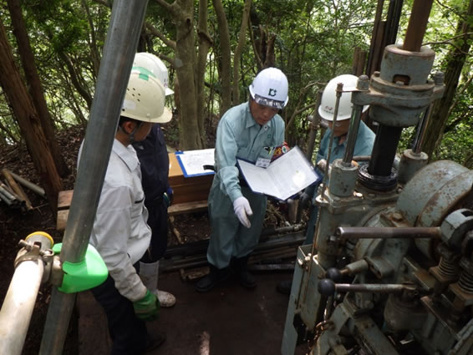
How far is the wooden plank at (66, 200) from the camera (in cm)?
357.0
